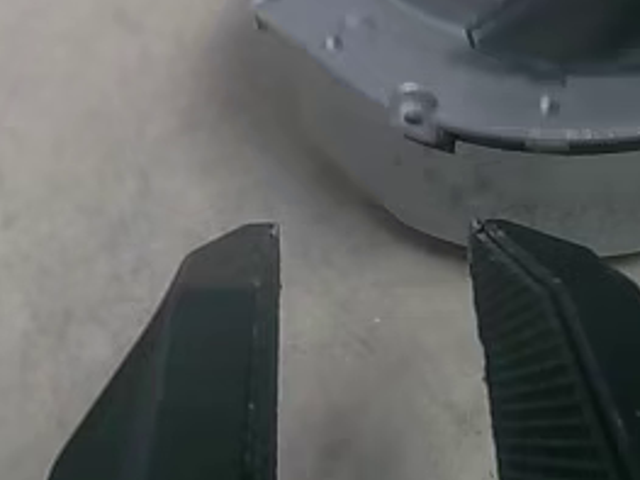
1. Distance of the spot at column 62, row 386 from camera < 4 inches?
no
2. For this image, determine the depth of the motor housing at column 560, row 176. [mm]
That's 119 millimeters.
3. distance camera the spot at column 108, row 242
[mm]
Around 153 millimeters.
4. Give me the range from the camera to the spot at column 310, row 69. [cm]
It's about 13.1 centimeters away.
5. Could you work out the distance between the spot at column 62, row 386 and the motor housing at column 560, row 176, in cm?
It's about 7.5 centimeters.
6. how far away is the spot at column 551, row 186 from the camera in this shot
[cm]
Around 12.0 centimeters.
